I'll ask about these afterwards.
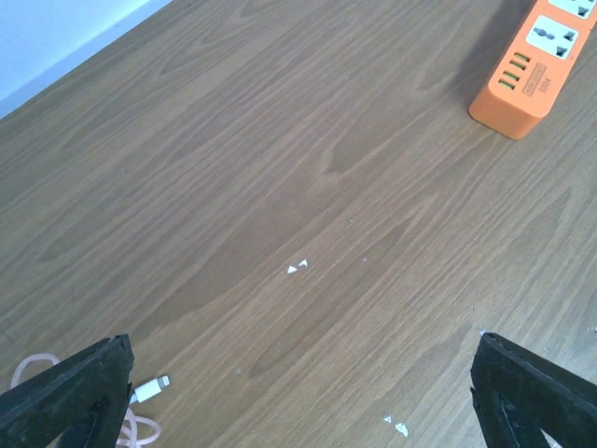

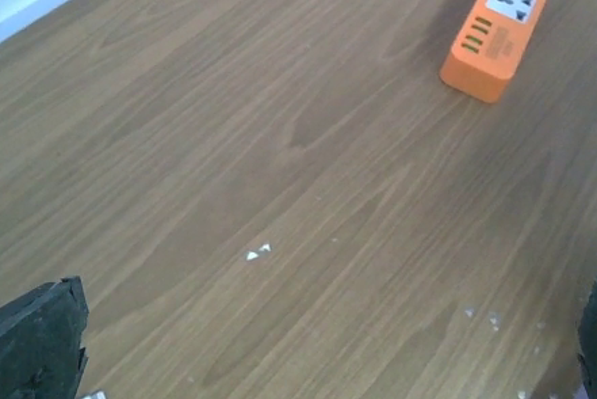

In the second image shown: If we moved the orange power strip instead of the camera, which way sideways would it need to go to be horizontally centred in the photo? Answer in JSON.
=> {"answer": "left"}
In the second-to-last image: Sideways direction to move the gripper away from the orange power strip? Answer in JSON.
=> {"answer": "left"}
